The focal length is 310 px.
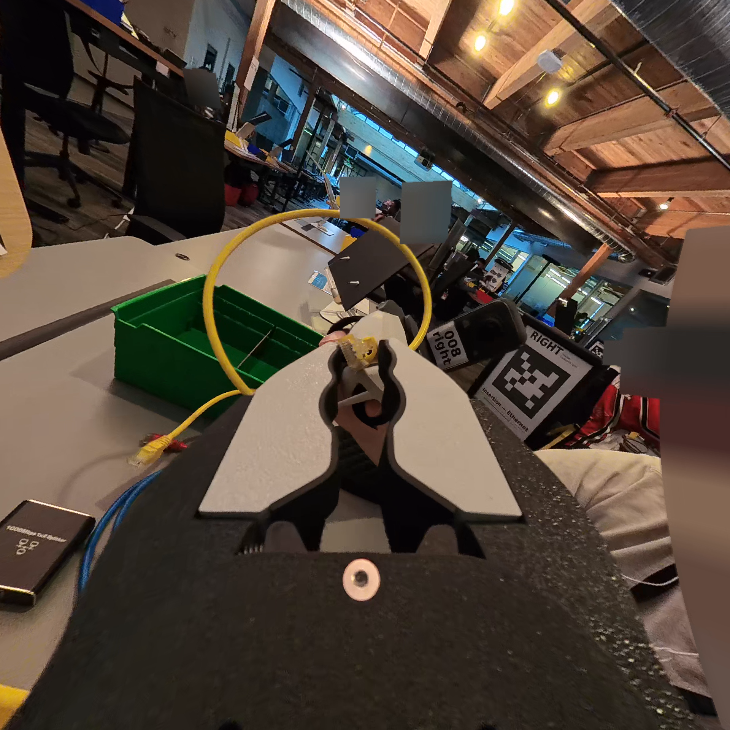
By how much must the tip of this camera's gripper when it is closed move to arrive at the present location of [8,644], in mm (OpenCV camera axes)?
(-228, 188, 53)

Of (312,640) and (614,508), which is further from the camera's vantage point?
(614,508)

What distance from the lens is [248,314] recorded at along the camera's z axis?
0.545 metres

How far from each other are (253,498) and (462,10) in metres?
5.735

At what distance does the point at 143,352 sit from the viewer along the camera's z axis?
1.203 feet

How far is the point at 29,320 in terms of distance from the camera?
396mm

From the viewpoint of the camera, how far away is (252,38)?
469.7cm

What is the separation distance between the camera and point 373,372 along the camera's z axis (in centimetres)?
15.9

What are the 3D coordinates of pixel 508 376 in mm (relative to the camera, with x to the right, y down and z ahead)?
(415, 35, 886)

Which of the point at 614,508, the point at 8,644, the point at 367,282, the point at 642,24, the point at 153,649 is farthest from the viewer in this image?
the point at 642,24

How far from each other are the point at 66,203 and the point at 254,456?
3102mm

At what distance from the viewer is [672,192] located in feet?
13.118

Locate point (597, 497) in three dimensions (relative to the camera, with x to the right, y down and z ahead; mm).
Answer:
(297, 170, 391)

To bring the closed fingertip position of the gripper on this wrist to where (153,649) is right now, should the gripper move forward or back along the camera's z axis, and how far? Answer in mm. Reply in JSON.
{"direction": "back", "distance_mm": 102}

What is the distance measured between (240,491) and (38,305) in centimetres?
56.5

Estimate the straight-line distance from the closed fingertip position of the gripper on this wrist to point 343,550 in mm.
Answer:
324

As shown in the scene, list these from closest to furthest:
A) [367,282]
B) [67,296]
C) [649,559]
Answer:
1. [649,559]
2. [67,296]
3. [367,282]

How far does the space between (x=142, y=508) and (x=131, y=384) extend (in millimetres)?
423

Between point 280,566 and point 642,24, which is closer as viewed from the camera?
point 280,566

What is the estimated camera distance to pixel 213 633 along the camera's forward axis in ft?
0.142

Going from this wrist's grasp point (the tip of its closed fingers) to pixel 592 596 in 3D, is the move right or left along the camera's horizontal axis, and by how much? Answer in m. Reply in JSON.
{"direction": "right", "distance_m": 0.039}

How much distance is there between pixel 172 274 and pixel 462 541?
0.794m

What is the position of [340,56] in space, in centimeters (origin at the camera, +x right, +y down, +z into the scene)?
(-38.6, -493.9, 489.7)

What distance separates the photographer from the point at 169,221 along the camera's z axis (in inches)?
48.87

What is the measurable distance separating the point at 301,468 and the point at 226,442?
22 mm

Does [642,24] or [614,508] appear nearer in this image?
[614,508]

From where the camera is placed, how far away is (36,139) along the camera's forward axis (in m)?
2.725
